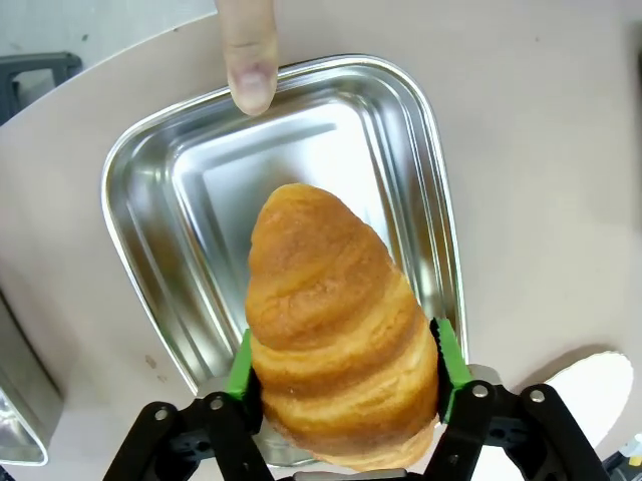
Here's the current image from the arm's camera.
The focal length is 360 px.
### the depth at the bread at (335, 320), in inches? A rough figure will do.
4 in

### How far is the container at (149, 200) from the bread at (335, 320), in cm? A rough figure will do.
10 cm

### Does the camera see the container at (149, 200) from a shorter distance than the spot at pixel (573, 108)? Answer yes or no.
yes

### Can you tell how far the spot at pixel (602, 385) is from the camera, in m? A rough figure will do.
0.26 m

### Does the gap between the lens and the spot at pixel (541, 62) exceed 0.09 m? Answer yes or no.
yes

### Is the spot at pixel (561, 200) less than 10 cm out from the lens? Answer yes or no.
no

